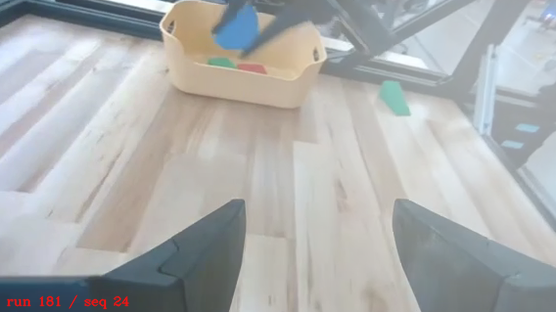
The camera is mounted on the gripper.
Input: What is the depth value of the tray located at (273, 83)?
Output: 397 mm
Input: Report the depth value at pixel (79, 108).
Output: 358 mm
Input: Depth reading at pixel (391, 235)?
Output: 305 mm
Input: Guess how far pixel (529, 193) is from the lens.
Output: 401 mm
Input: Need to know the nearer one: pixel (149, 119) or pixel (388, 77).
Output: pixel (149, 119)
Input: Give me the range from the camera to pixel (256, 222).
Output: 287 mm
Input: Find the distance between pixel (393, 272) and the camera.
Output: 273 mm
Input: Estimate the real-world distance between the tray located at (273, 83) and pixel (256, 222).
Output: 187 mm
